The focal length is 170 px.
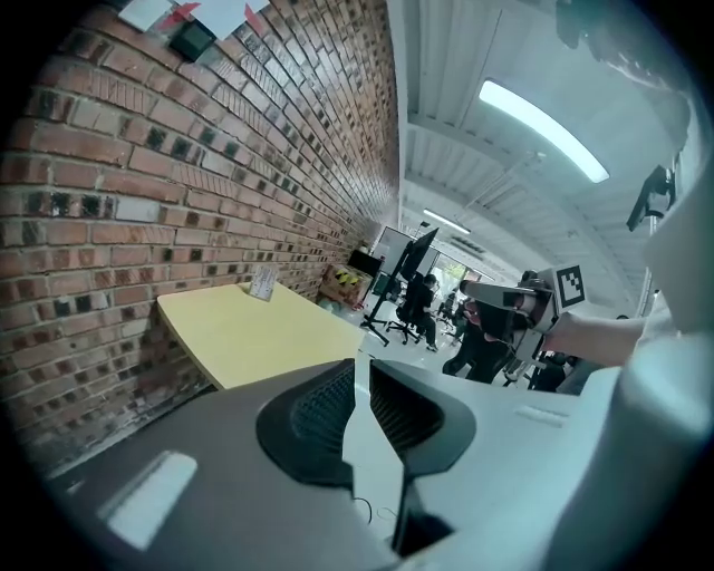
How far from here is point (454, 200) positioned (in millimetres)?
2848

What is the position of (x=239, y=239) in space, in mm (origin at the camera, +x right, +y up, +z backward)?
(-481, 168, -586)

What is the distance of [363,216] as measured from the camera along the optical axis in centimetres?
189.1

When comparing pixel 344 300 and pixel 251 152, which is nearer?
pixel 251 152

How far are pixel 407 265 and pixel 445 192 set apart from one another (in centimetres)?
200.3

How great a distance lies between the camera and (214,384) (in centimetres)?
28.3

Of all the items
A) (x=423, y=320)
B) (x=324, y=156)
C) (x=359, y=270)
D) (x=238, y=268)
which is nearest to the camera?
(x=238, y=268)

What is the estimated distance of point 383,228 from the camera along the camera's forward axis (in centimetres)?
329.7

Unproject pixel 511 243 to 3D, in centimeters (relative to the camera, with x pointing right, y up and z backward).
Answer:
(346.6, 84.5, -300.5)

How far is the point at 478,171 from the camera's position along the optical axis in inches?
76.43

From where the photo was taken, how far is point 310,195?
871 millimetres

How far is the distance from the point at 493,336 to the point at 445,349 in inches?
134.87

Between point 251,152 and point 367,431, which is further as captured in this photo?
point 367,431

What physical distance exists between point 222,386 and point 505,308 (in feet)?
1.814

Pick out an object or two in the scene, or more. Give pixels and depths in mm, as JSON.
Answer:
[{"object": "card holder", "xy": [262, 282], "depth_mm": 661}]

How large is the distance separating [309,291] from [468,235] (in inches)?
153.11

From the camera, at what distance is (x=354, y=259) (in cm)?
220.6

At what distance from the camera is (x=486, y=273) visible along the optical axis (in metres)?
3.646
